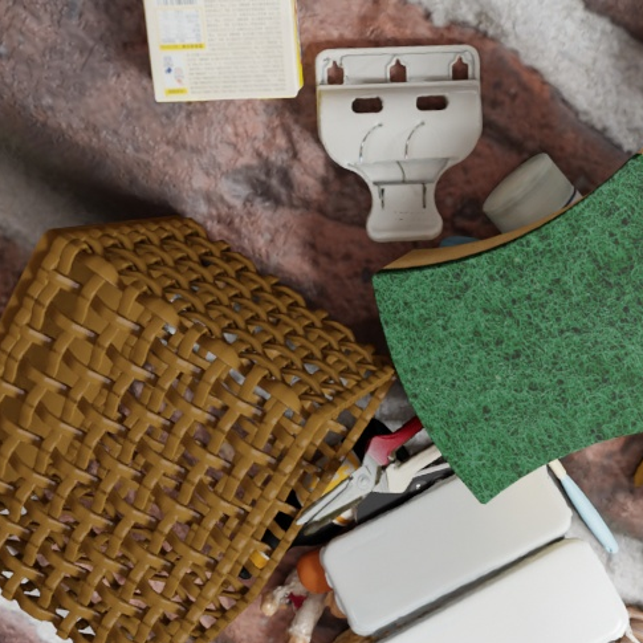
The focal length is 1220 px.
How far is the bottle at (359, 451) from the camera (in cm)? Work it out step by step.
Edges: (259, 556), (420, 421)
Actual size ≈ 18.0 cm
Size in pixels = √((420 - 259)² + (556 - 421)²) = 210 px
Depth = focal length × actual size / size in pixels = 1220 × 18.0 / 210 = 104.6 cm
